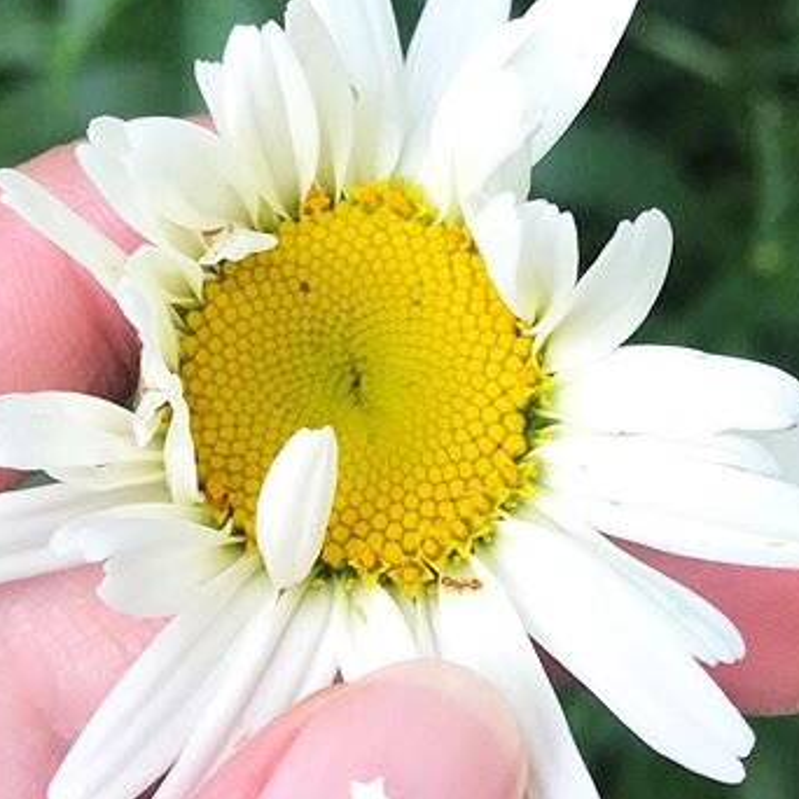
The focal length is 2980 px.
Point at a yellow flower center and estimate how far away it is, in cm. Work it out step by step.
Location: (367, 377)
Endpoints: (279, 232), (470, 545)
Size in the image = √((470 - 279)² + (545 - 232)²) = 367 px
Real size ≈ 1.9 cm
Distance = focal length × real size / size in the image = 2980 × 1.9 / 367 = 15.4 cm
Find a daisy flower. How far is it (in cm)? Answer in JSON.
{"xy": [393, 403], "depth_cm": 15.6}
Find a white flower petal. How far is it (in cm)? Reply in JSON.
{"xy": [199, 741], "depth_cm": 15.4}
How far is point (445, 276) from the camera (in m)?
0.156
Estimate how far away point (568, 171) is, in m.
0.214
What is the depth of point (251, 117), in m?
0.152
